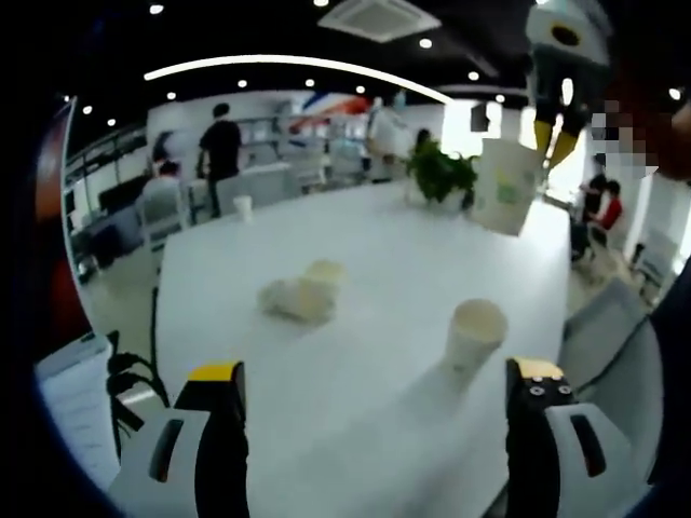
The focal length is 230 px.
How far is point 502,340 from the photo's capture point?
0.700ft

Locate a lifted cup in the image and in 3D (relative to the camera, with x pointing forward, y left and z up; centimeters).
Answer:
(505,186), at (16.3, -11.8, 6.8)

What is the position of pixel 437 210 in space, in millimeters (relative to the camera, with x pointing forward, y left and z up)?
(959, -306, 239)

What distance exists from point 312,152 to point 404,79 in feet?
9.811

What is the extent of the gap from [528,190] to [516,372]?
0.499 feet

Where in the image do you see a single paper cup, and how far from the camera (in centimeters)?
(473, 336), 22.1 centimeters

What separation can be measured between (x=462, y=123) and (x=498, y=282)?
19.590ft

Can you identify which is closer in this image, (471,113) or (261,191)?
(261,191)

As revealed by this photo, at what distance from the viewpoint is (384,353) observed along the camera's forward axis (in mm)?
322

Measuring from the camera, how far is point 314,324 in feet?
1.211

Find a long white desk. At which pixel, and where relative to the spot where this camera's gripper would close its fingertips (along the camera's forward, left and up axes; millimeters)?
[410, 281], offset (362, -94, 17)

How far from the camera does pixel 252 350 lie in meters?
0.308

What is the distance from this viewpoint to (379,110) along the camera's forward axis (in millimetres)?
1451

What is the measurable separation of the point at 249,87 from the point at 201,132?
136.7cm

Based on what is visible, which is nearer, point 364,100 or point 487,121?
point 487,121

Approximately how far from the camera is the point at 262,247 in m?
0.614

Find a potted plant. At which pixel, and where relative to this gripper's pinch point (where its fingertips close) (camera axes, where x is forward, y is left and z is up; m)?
[441,173], offset (0.678, -0.283, 0.404)

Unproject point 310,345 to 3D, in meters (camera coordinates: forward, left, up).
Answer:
(0.328, 0.087, -0.122)

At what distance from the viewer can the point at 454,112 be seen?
4727 millimetres

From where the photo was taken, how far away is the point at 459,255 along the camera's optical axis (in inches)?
23.69
